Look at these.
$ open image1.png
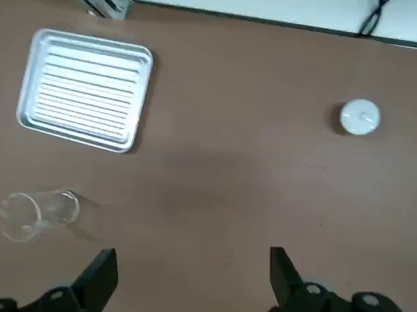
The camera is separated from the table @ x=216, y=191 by 45 cm.
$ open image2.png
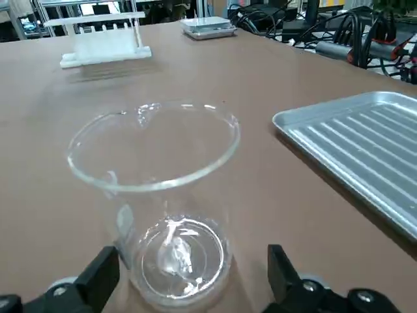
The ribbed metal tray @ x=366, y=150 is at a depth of 26 cm.
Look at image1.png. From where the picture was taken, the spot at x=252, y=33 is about 45 cm away.
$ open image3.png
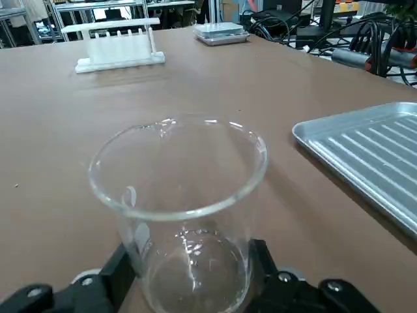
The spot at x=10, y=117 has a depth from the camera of 42 cm.
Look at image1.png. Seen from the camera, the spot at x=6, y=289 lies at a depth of 53 cm.
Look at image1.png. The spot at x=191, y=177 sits 46 cm from the camera.
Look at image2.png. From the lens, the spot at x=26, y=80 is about 56 cm away.
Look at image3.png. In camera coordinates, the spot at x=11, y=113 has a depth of 43 cm.
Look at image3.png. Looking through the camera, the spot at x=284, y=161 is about 27 cm away.
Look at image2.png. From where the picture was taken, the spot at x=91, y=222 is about 21 cm away.
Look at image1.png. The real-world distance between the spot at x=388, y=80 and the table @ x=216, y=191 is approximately 33 cm.
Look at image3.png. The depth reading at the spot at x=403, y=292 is 15 cm.
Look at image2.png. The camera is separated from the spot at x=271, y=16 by 81 cm.
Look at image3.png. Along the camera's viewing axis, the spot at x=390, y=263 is 17 cm out.
